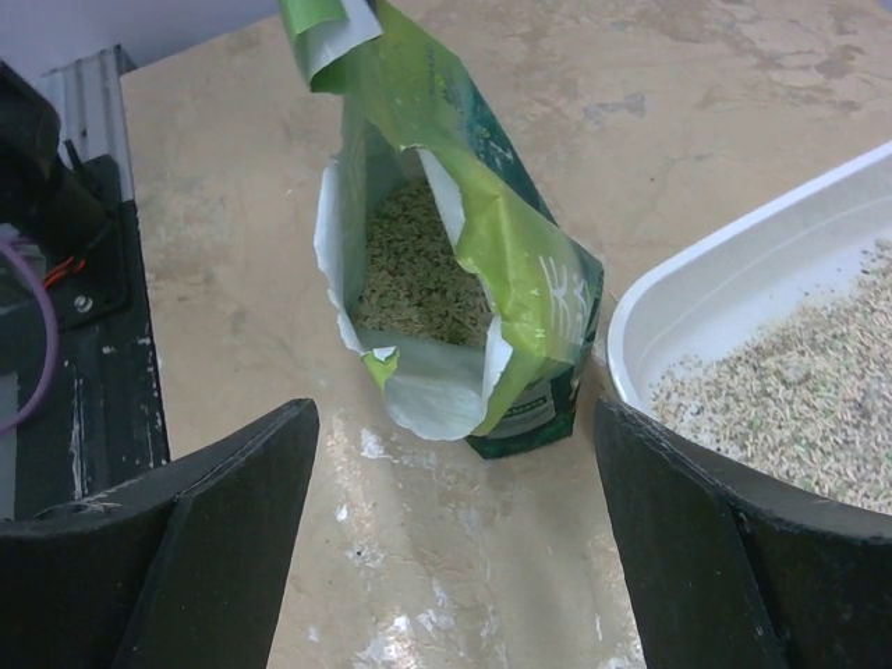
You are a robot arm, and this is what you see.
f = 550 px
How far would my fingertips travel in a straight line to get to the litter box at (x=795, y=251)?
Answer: 31.5 cm
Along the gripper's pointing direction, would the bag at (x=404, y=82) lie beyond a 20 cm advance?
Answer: No
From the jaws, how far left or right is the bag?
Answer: 1.8 cm to the left
